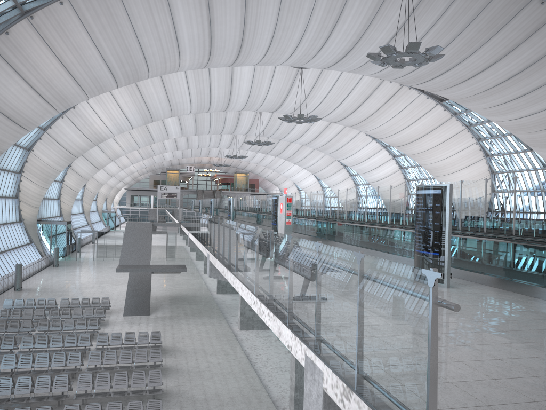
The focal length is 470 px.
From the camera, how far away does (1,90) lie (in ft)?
82.5

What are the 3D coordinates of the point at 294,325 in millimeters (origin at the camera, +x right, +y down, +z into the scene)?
(232, 1330, 5207)

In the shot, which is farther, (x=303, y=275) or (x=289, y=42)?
(x=289, y=42)

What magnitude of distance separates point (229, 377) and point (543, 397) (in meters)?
15.2

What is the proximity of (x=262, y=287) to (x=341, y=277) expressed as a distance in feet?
10.1

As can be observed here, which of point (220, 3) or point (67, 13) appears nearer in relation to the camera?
point (67, 13)

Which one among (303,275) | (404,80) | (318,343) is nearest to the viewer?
(318,343)

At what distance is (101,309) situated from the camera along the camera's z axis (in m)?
24.5

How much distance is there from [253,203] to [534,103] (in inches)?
897

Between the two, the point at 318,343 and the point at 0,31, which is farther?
the point at 0,31

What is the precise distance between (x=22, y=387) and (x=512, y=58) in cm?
3313

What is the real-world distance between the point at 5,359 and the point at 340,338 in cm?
1667

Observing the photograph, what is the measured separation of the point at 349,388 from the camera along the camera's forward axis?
3.72 metres

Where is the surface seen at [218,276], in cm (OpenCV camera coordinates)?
(-161, 213, 1406)

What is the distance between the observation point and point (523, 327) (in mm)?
5768

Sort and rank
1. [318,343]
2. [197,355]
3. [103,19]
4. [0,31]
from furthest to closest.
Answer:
[103,19]
[0,31]
[197,355]
[318,343]

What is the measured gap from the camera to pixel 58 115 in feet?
134

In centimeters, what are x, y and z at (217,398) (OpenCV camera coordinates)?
(-181, 635, 1553)

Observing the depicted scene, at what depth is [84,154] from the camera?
6014 centimetres

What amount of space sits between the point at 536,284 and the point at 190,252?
2225 inches

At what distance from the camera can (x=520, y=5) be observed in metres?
28.0

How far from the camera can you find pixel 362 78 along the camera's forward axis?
1799 inches

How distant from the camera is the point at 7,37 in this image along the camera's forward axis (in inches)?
912
